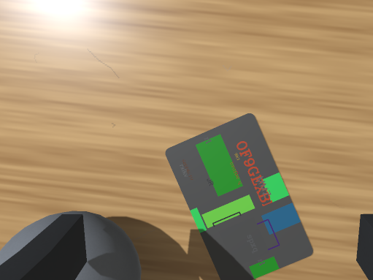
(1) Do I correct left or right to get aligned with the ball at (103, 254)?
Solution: left
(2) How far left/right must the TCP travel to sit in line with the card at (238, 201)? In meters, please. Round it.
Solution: right by 0.01
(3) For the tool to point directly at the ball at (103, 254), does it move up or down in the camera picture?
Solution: down
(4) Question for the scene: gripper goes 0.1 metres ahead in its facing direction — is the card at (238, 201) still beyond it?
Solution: no
